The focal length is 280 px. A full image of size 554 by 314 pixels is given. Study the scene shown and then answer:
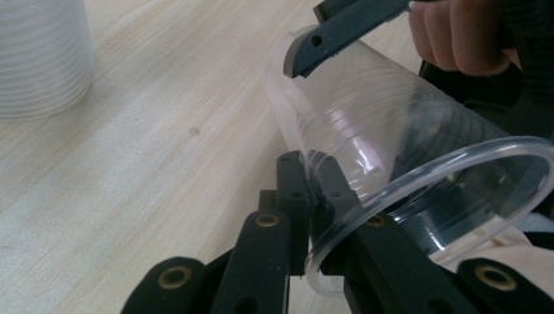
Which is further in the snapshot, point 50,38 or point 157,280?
point 50,38

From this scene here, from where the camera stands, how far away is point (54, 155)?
139mm

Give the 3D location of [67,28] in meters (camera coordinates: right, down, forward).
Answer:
(-0.084, -0.052, 0.113)

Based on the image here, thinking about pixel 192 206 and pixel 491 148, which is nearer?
pixel 491 148

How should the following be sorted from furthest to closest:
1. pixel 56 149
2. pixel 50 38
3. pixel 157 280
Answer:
pixel 56 149
pixel 50 38
pixel 157 280

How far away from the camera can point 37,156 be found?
0.445 feet

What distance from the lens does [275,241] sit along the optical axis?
66 millimetres

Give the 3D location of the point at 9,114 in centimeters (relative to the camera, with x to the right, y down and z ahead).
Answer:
(-12.4, -2.0, 13.1)

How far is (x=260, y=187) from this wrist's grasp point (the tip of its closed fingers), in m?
0.077

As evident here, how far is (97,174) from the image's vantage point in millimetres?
145

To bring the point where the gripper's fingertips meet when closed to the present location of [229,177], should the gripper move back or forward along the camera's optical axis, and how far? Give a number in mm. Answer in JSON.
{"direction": "forward", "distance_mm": 65}

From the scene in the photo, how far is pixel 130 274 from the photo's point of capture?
0.137m

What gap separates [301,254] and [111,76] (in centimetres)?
15.4

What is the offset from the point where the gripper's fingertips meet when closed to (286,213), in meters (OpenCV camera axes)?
(-0.007, 0.008, -0.034)

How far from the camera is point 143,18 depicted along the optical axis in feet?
0.617

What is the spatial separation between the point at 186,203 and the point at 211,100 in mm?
72

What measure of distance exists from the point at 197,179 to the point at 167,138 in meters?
0.031

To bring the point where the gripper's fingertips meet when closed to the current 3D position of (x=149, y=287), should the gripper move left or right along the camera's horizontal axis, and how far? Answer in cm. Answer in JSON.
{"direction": "left", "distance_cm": 3.5}

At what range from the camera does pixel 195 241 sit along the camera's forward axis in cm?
15.7

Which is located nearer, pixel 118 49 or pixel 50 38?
pixel 50 38

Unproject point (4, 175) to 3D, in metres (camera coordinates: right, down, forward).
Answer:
(-0.123, 0.008, 0.128)

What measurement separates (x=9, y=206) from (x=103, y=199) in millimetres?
36

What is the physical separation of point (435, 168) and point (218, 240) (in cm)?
12.6

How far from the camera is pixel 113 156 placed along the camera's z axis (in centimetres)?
15.1

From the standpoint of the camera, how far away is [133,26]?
0.183 meters

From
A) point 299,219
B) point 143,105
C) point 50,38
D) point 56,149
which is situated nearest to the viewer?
point 299,219
